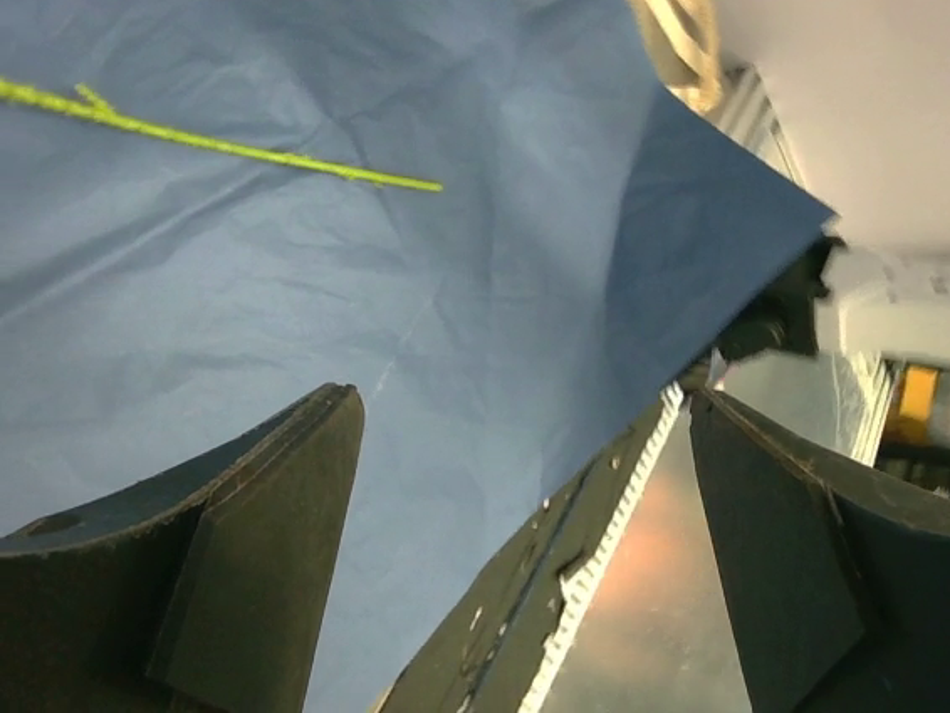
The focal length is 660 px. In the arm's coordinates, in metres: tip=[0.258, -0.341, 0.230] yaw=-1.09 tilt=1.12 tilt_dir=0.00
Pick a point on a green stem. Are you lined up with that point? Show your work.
Green stem: pixel (220, 145)
Spot straight below the gripper: (200, 369)
Error right in the image ≈ 0.004 m
Error up in the image ≈ 0.104 m
Image right, in the arm's axes = (cos(yaw), sin(yaw)) = (cos(-1.09), sin(-1.09)) = (0.462, -0.887)
Image up, in the arm's axes = (-sin(yaw), cos(yaw)) = (0.887, 0.462)
Move = error right × image right + error up × image up = 0.004 × (0.462, -0.887) + 0.104 × (0.887, 0.462) = (0.094, 0.044) m
New position = tip + move = (0.258, -0.341) + (0.094, 0.044) = (0.352, -0.297) m
Distance to move = √(0.094² + 0.044²) = 0.104 m
Lined up (within 0.02 m)? 0.104 ≥ 0.02, so no
